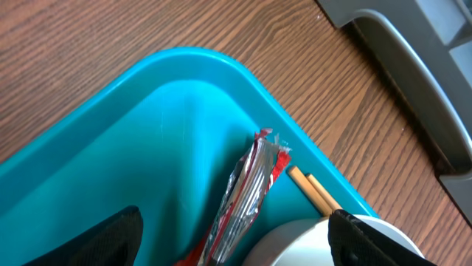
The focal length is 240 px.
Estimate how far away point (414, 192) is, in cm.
19.7
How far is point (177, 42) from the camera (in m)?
0.15
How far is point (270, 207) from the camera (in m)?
0.16
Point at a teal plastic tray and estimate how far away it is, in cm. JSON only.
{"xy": [144, 148], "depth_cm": 14.0}
